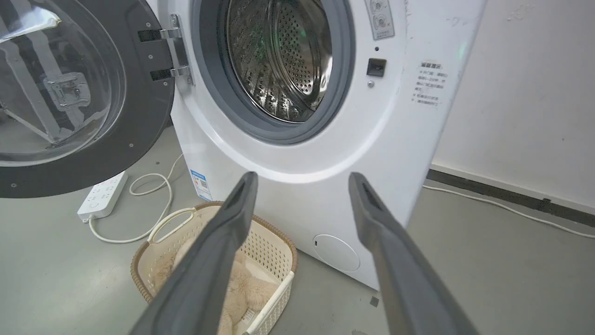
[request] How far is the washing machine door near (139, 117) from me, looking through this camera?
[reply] 46.5cm.
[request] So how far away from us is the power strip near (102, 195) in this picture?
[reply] 77.9cm.
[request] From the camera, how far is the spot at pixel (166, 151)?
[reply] 106.7cm.
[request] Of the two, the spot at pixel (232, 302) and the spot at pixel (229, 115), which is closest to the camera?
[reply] The spot at pixel (232, 302).
